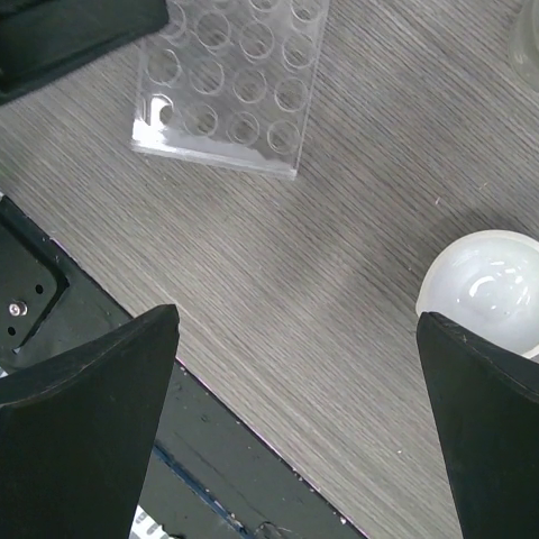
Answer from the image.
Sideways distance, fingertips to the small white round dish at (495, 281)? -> Best guess: 94 millimetres right.
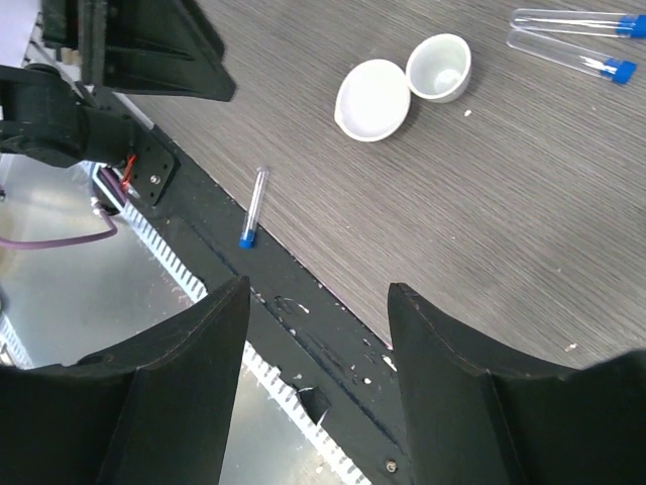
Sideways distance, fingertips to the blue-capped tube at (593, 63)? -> Best guess: 182 millimetres right.
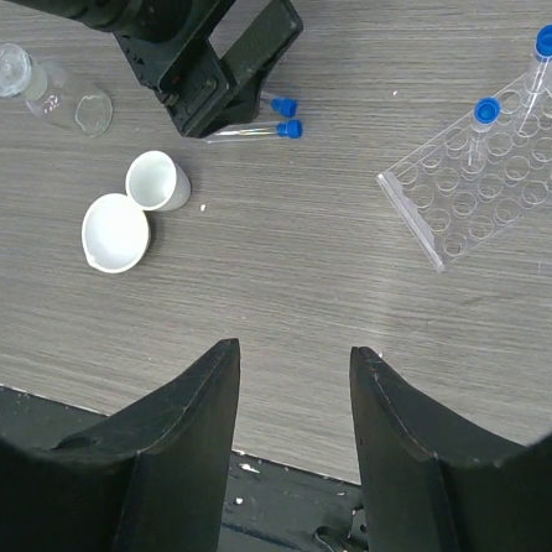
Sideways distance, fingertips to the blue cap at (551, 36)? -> Best guess: 130 millimetres right.
